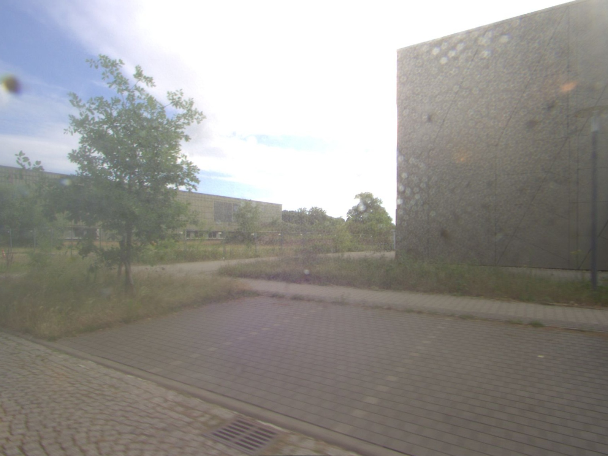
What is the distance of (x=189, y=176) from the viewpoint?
8985 mm

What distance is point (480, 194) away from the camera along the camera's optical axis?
16.1 meters

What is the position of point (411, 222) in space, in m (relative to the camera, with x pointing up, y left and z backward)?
(0.26, -5.02, -17.65)

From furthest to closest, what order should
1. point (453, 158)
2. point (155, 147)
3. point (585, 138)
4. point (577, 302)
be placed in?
point (453, 158) > point (585, 138) > point (155, 147) > point (577, 302)

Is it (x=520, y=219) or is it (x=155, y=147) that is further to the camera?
(x=520, y=219)

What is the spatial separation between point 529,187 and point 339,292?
10115 millimetres

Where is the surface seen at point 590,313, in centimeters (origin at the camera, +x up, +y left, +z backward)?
(-161, -561, -744)

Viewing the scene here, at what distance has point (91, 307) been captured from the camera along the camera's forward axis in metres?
6.75

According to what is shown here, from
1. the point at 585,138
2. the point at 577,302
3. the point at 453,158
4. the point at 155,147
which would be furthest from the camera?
the point at 453,158

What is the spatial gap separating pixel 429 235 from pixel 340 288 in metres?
8.29

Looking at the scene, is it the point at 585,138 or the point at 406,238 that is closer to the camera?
the point at 585,138

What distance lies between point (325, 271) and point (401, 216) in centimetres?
757

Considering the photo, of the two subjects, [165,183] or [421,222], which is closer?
[165,183]

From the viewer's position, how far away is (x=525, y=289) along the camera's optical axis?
8.85m

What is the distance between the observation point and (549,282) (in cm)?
903

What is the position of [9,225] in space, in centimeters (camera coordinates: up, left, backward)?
(25, 2881, -3575)

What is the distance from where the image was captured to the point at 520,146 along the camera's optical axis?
15.5 meters

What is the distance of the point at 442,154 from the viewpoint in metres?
17.0

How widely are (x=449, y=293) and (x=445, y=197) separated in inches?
330

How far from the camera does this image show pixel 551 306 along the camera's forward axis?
26.5 ft

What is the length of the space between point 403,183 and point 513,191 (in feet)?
15.0

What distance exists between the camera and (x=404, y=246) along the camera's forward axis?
17.8 m

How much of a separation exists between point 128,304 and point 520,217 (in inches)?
584
